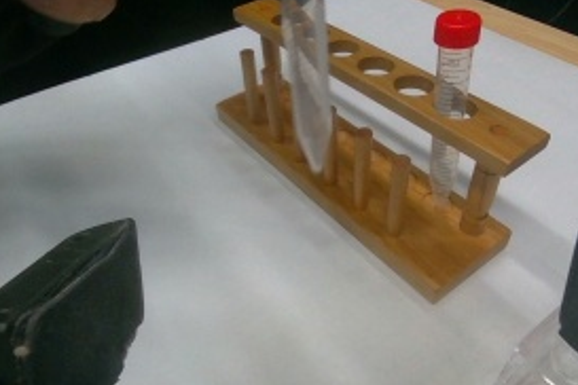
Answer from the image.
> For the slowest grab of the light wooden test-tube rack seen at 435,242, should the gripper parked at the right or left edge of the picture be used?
left
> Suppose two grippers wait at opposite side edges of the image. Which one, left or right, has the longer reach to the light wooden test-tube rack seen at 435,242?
left
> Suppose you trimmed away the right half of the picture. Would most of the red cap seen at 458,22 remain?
no
